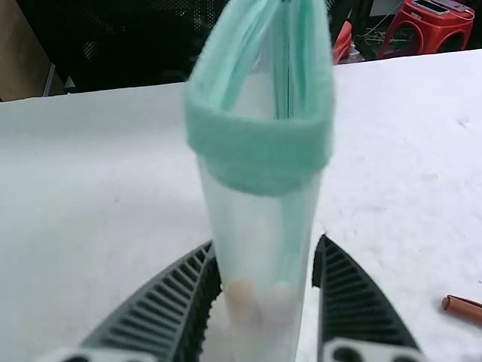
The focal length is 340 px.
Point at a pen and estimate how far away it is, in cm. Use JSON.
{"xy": [461, 306], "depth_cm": 25.9}
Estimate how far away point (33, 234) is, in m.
0.320
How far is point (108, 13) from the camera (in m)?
0.559
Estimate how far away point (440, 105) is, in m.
0.464
